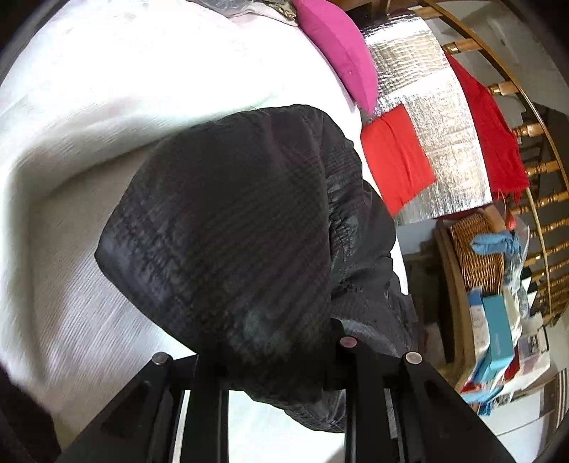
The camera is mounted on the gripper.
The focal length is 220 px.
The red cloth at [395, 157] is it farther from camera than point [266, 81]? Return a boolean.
True
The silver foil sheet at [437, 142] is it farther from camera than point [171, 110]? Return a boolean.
True
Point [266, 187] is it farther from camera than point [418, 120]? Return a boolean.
False
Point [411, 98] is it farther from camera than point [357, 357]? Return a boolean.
True
